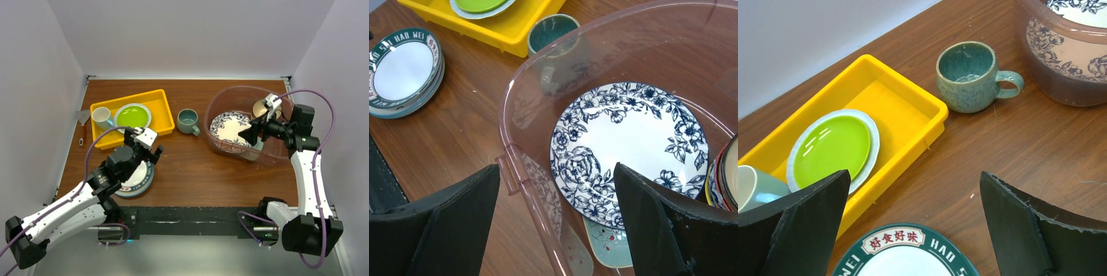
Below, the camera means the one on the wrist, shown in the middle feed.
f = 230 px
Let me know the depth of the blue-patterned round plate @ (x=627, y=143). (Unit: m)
0.337

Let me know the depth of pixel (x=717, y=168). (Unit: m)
0.244

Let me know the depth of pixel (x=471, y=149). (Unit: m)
0.426

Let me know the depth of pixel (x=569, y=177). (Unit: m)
0.335

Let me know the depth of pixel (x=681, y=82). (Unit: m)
0.352

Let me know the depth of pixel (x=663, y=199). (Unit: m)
0.085

